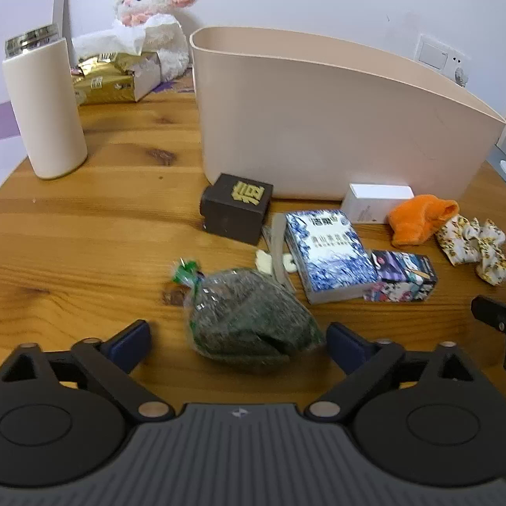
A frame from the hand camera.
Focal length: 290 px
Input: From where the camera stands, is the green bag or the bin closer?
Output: the green bag
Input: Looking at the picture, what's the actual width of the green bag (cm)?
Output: about 5cm
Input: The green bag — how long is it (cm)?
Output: about 8cm
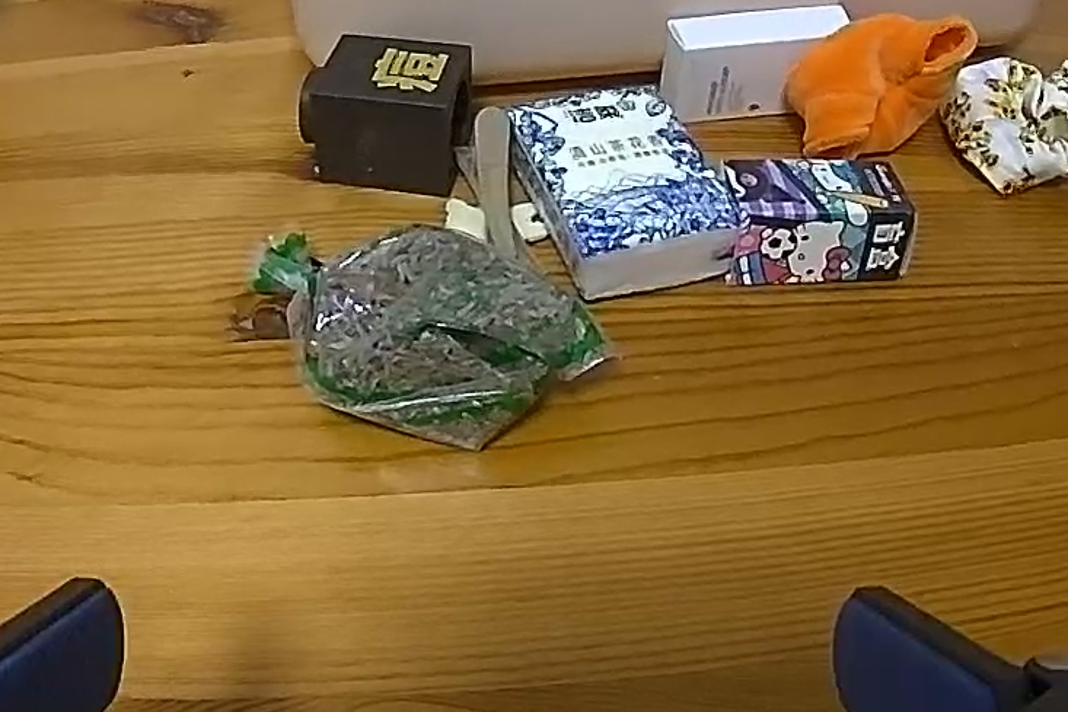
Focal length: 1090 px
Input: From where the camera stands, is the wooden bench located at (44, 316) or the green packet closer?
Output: the green packet
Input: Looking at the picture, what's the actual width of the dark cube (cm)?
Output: about 5cm
